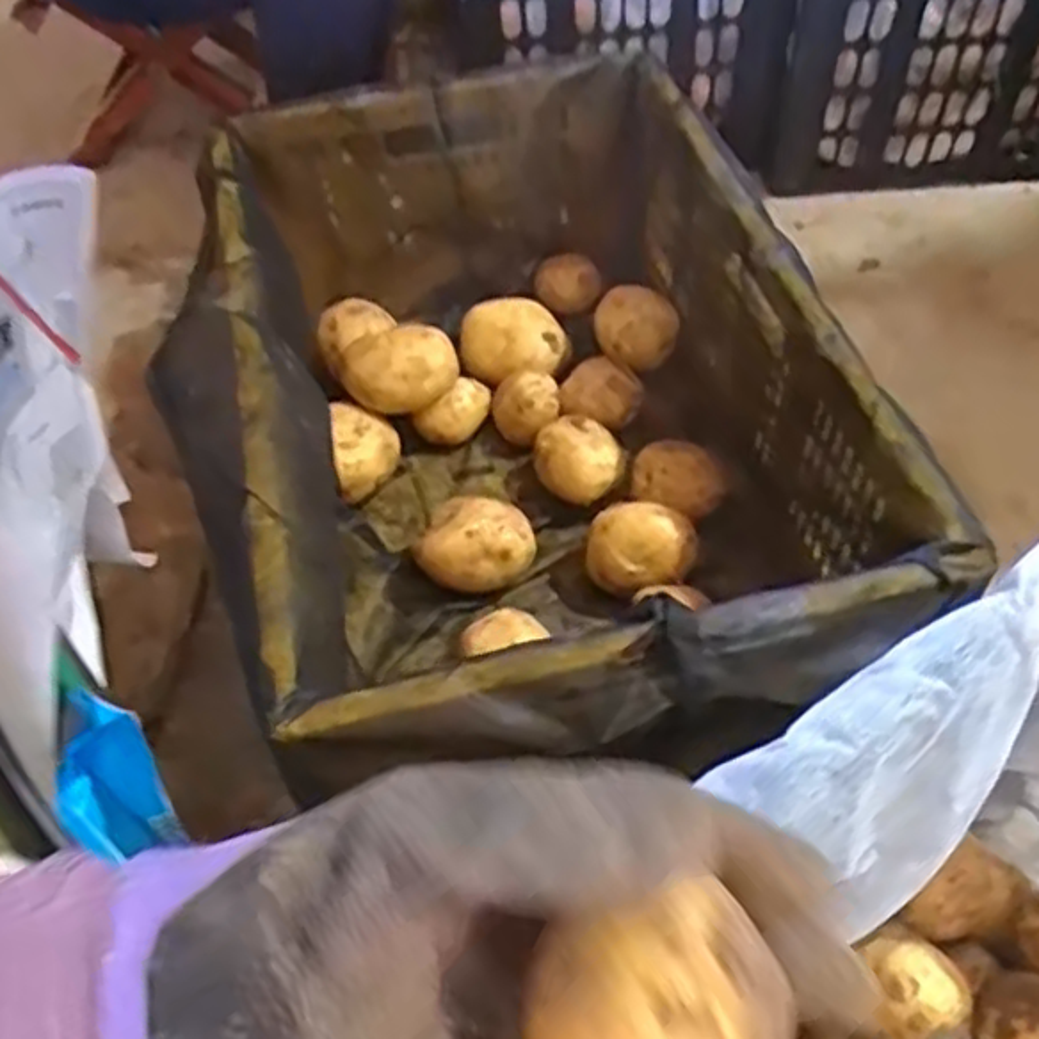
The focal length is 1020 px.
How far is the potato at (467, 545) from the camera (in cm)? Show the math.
Opposite edges: (411, 549), (538, 549)
True size ≈ 9.7 cm
Size in pixels = 538 − 411 = 127 px
Distance = focal length × true size / size in pixels = 1020 × 9.7 / 127 = 77.9 cm
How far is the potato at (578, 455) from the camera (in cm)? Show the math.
Opposite edges: (533, 462), (625, 462)
True size ≈ 7.6 cm
Size in pixels = 625 − 533 = 92 px
Distance = focal length × true size / size in pixels = 1020 × 7.6 / 92 = 84.3 cm
